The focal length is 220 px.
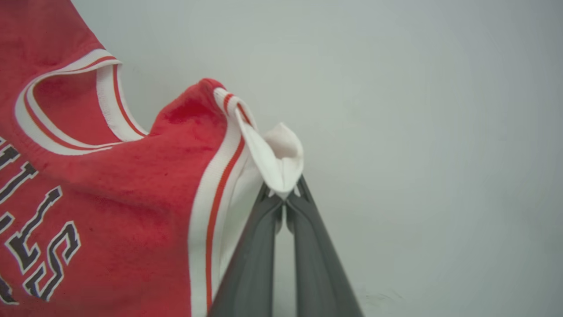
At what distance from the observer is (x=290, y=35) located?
0.350 m

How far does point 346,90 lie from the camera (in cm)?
35.7

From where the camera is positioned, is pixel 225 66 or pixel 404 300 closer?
pixel 225 66

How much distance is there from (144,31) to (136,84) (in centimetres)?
10.6

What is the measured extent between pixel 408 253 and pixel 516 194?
0.211m

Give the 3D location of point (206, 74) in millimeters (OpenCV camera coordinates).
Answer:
(-140, -155, 402)

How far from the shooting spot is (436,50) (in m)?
0.315

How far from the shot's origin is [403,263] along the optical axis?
436 millimetres

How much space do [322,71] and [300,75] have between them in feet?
0.124

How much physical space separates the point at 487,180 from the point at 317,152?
0.283m

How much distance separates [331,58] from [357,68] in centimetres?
4.5

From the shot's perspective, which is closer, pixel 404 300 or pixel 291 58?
pixel 291 58

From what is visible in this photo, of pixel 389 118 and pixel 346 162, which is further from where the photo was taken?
pixel 346 162

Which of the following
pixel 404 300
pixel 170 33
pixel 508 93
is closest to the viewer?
pixel 508 93

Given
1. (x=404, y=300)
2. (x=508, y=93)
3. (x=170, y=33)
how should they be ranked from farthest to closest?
(x=404, y=300), (x=170, y=33), (x=508, y=93)

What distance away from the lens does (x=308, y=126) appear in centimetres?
39.7

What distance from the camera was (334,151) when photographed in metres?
0.404

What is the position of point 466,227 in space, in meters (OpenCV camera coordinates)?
(0.343, 0.132, 0.379)

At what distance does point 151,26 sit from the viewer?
0.390 m

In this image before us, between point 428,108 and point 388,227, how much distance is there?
242mm

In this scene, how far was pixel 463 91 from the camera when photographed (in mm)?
318

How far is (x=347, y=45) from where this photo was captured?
0.337 m

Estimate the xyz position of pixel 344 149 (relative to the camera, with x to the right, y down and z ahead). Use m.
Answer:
(0.119, -0.013, 0.398)
